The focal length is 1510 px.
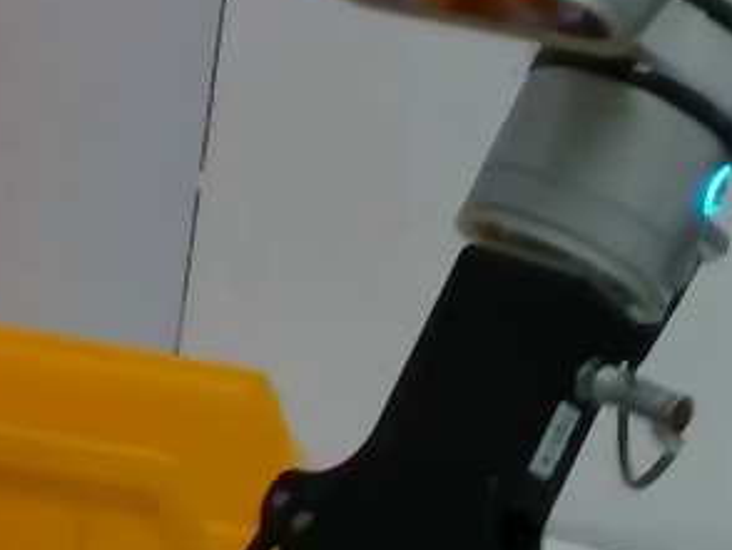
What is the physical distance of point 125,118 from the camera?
0.807 m

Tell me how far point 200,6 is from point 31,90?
0.552ft

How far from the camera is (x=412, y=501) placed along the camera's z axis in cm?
36.0

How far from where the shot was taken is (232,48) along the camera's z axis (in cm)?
87.6

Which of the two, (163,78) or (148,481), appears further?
(163,78)

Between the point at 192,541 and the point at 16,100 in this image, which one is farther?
the point at 16,100

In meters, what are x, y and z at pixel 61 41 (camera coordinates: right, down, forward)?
(-0.144, -0.111, 0.733)

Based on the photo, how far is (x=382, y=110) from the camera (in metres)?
0.854

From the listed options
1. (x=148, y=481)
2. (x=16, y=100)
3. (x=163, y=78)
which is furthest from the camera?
(x=163, y=78)

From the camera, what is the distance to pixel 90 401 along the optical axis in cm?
56.9

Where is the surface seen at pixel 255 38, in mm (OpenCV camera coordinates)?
(-63, -135, 872)

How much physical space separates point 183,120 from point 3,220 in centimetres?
17.4

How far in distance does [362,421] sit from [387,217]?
12.0 cm

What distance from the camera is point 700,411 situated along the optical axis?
81.9 centimetres

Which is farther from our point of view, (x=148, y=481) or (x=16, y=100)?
(x=16, y=100)

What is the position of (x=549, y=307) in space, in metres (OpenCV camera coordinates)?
(0.043, 0.008, 0.358)

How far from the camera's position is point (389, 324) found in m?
0.866

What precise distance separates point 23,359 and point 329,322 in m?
0.324

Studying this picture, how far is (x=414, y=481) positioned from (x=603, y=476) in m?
0.497

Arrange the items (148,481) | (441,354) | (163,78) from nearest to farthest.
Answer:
(441,354), (148,481), (163,78)

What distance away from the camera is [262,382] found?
0.567 meters

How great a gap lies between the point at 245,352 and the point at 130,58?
192 mm

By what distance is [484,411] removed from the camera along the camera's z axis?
1.176 feet
